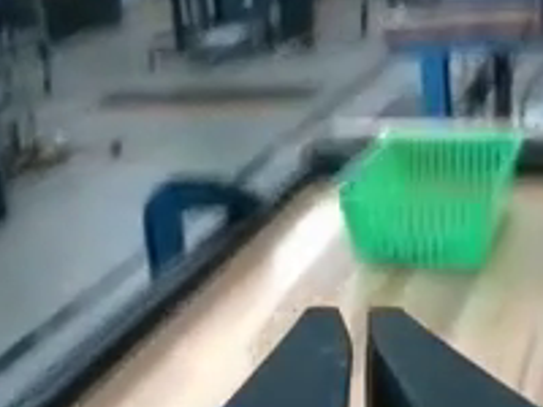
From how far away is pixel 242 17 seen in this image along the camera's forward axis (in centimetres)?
560.3

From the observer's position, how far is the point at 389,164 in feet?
2.384

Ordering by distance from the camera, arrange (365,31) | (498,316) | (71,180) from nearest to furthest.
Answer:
(498,316) → (71,180) → (365,31)

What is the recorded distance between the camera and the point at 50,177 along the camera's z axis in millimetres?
4181

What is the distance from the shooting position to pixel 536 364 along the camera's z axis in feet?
1.549

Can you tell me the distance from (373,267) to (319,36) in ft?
16.860

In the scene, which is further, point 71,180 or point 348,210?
point 71,180

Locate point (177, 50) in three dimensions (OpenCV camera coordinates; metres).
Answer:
(-0.624, -1.024, 5.882)

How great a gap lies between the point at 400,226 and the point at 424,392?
0.538 metres

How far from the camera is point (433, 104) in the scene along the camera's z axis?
186.1 cm

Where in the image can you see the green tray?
[430,199]

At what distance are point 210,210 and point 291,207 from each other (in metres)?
0.076

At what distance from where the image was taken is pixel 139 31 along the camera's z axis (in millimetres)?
5771

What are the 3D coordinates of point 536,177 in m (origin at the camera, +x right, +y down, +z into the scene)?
(0.229, -0.022, 0.760)

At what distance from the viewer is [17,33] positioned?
486.8 centimetres

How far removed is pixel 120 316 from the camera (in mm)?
568

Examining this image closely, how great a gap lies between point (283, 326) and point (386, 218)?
11.7cm
